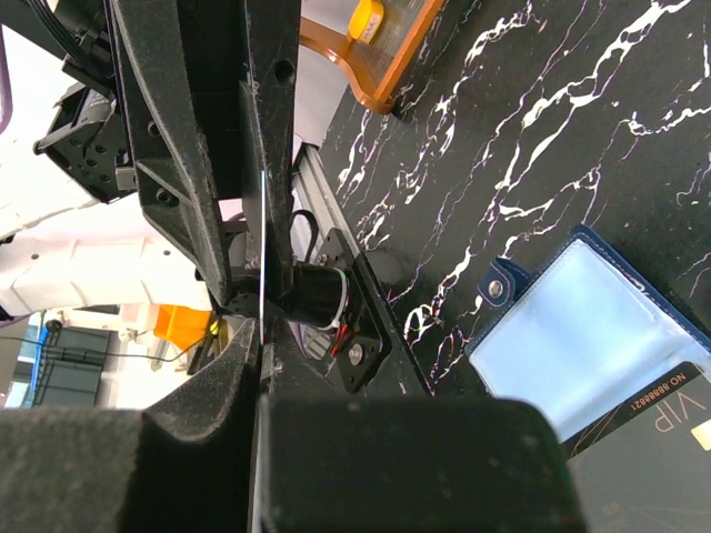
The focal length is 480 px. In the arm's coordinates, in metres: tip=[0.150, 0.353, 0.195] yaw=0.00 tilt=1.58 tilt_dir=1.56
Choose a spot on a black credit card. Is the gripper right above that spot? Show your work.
Black credit card: at (666, 455)
Where the gripper would land: (633, 413)
Gap right in the image ≈ 0.003 m
Gap up in the image ≈ -0.018 m
Image right, in the arm's axes = (cos(yaw), sin(yaw)) = (cos(0.00), sin(0.00)) = (1.000, 0.000)
Image up, in the arm's axes = (-sin(yaw), cos(yaw)) = (0.000, 1.000)
Move = gap right · image right + gap up · image up = 0.003 · (1.000, 0.000) + (-0.018) · (0.000, 1.000) = (0.003, -0.018) m
Goal = tip + move = (0.150, 0.353) + (0.003, -0.018) = (0.153, 0.335) m
Length of the move = √(0.003² + (-0.018)²) = 0.018 m
Lined up (within 0.02 m)? 0.018 < 0.02, so yes
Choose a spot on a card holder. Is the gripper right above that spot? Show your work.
Card holder: at (587, 335)
Where the gripper would land: (633, 413)
Gap right in the image ≈ -0.001 m
Gap up in the image ≈ 0.039 m
Image right, in the arm's axes = (cos(yaw), sin(yaw)) = (cos(0.00), sin(0.00)) = (1.000, 0.000)
Image up, in the arm's axes = (-sin(yaw), cos(yaw)) = (0.000, 1.000)
Move = gap right · image right + gap up · image up = -0.001 · (1.000, 0.000) + 0.039 · (0.000, 1.000) = (-0.001, 0.039) m
Goal = tip + move = (0.150, 0.353) + (-0.001, 0.039) = (0.149, 0.392) m
Length of the move = √((-0.001)² + 0.039²) = 0.039 m
Lined up (within 0.02 m)? 0.039 ≥ 0.02, so no
